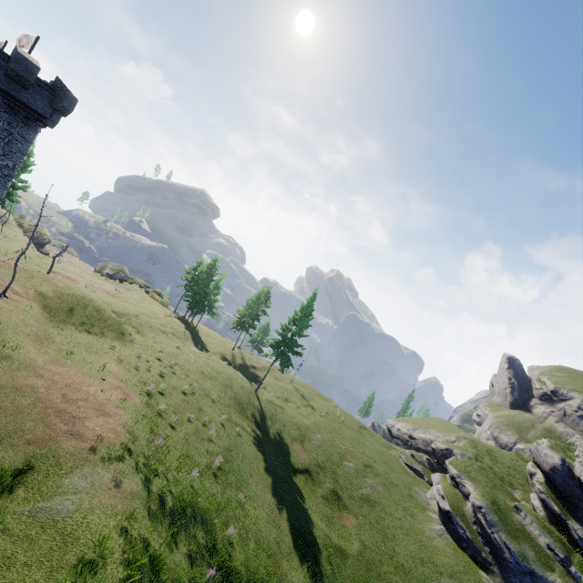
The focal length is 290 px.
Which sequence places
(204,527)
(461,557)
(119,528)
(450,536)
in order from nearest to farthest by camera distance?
(119,528), (204,527), (461,557), (450,536)

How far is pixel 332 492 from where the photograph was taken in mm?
28766

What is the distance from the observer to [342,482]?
101 feet

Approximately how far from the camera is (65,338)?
2256 centimetres

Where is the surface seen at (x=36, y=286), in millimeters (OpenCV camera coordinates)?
(-22000, -433, 25188)

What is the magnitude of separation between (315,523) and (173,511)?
14.9 meters

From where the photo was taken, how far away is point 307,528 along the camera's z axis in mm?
22094

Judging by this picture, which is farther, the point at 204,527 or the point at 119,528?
the point at 204,527

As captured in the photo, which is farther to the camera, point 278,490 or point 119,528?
point 278,490

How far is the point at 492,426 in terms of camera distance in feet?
180

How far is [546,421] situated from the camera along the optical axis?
176ft

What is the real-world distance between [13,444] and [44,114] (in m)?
23.5

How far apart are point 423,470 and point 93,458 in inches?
1693

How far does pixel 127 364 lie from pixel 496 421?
64.9m

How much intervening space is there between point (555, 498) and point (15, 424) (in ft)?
147

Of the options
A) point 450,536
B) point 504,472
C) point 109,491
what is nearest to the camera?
point 109,491

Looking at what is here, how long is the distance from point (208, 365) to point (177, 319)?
13.9m

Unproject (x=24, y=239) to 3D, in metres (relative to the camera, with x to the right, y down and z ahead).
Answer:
(-51.48, -10.08, 56.12)

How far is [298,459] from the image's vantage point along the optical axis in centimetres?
3017

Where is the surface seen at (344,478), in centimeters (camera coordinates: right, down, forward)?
(575, 2021, 3147)

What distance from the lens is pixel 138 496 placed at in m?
12.3

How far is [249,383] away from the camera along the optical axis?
38500 millimetres

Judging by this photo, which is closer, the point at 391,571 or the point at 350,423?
the point at 391,571
